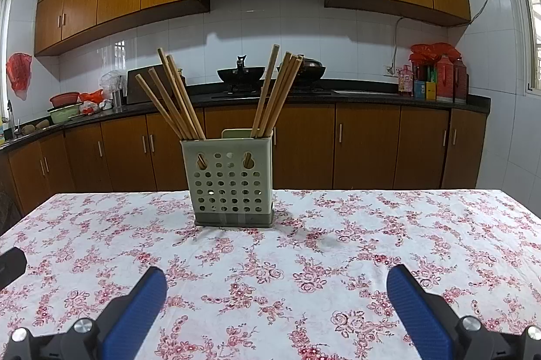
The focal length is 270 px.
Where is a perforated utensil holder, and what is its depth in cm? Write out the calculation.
Location: (231, 195)
Edges: (226, 129), (227, 226)
Span in the image = √((227 - 226)² + (226 - 129)²) = 97 px
True span ≈ 15.7 cm
Distance from the camera = focal length · true span / span in the image = 270 · 15.7 / 97 = 43.7 cm
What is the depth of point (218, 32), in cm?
175.7
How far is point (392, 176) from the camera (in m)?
1.627
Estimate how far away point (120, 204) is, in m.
0.489
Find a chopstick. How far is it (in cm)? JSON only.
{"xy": [260, 105], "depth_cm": 32.6}
